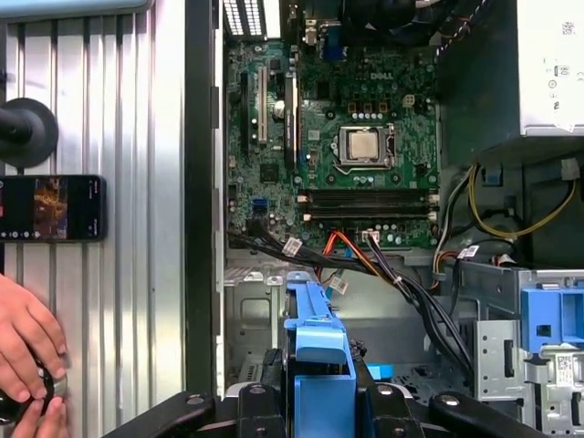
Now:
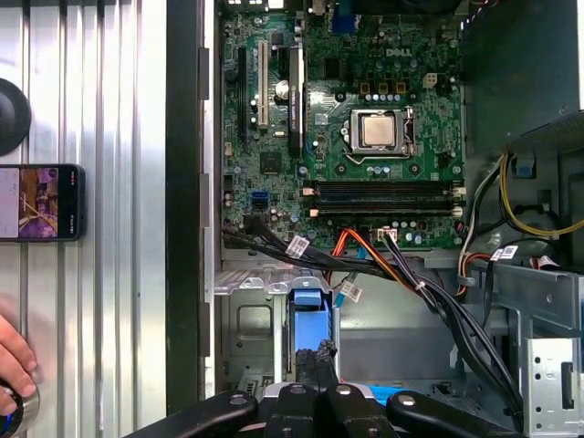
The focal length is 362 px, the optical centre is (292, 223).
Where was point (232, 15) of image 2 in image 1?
[235, 44]
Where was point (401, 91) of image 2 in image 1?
[384, 110]
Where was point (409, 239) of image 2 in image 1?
[390, 240]
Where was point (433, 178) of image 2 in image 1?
[412, 186]
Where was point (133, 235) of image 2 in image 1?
[149, 237]
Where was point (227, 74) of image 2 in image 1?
[231, 95]
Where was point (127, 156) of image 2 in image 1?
[143, 167]
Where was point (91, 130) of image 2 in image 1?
[111, 145]
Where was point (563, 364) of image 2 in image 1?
[505, 341]
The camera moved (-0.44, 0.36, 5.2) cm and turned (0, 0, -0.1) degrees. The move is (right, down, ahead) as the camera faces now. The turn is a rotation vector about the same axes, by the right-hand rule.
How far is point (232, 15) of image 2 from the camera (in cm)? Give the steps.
Match in image 1: (235, 44)
Lens distortion: small
Without the rotation = (235, 44) rotated by (0, 0, 0.1) degrees = (235, 44)
Parallax in y = 44 − 15 = 29 px
Pixels from centre = 44 − 223 = -179 px
Depth = (focal length × move down − pixels from centre × move ahead) ÷ parallax = (362 × 0.36 − (-179) × 5.2) ÷ 29 = (130.32 − (-930.8)) ÷ 29 = 1061.12 ÷ 29 = 36.6 cm
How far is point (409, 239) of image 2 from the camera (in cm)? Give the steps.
Match in image 1: (390, 240)
Lens distortion: small
Without the rotation = (390, 240) rotated by (0, 0, 0.1) degrees = (390, 240)
Parallax in x = 390 − 409 = -19 px
Pixels from centre = 390 − 292 = 98 px
Depth = (focal length × move right − pixels from centre × move ahead) ÷ parallax = (362 × (-0.44) − 98 × 5.2) ÷ (-19) = (-159.28 − 509.6) ÷ (-19) = -668.88 ÷ (-19) = 35.2 cm
